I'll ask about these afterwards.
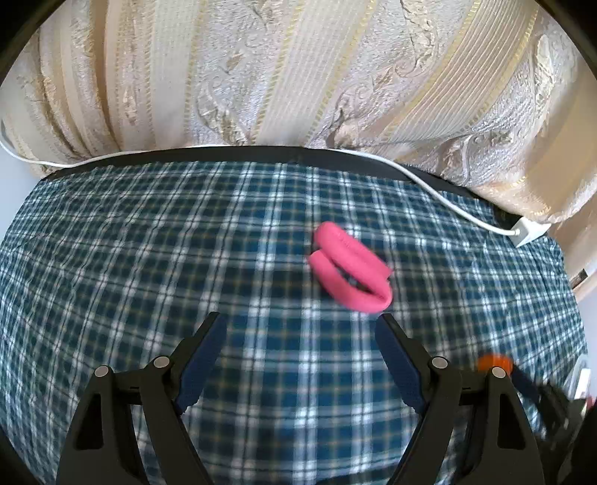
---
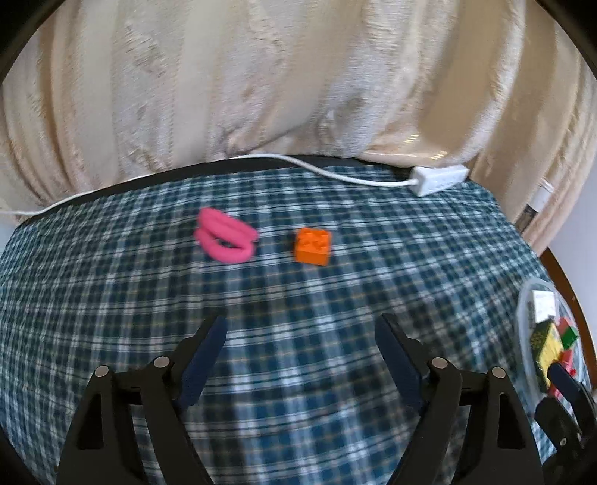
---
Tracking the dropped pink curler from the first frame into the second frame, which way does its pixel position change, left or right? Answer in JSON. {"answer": "left"}
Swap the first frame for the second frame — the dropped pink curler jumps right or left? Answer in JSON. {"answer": "left"}
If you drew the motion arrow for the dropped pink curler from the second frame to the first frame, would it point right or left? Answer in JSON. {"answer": "right"}
